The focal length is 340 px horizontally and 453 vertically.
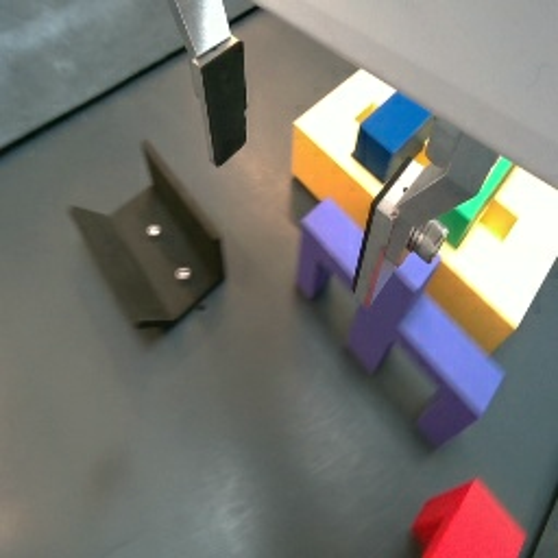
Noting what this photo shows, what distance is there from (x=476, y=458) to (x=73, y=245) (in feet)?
1.264

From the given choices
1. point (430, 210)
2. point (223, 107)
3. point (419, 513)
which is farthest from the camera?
point (419, 513)

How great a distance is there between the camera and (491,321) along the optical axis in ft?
0.851

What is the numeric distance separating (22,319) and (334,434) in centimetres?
28.1

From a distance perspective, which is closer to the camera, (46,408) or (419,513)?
(419,513)

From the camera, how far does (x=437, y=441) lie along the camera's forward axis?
25.6 centimetres

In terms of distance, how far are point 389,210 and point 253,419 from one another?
19.6 centimetres

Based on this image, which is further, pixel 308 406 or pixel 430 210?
pixel 308 406

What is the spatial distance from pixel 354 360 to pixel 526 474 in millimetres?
141

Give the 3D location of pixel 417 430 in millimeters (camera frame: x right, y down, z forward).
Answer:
(115, 90, 268)

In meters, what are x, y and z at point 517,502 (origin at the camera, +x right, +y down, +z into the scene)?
(0.180, 0.124, 0.248)

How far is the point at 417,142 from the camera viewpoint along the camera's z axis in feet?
1.017

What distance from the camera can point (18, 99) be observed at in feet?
1.268

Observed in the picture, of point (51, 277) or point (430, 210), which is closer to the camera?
point (430, 210)

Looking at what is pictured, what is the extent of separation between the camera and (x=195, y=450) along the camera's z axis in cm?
25.9

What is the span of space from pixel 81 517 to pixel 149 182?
24.6 cm

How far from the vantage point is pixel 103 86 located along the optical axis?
427 mm

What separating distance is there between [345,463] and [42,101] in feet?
1.451

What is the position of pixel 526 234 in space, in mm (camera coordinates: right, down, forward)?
(212, -28, 282)

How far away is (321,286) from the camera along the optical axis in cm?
31.4

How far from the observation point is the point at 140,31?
1.452 feet

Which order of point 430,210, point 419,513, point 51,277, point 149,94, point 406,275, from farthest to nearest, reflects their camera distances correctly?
1. point 149,94
2. point 51,277
3. point 419,513
4. point 406,275
5. point 430,210

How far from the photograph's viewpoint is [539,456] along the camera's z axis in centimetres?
26.2
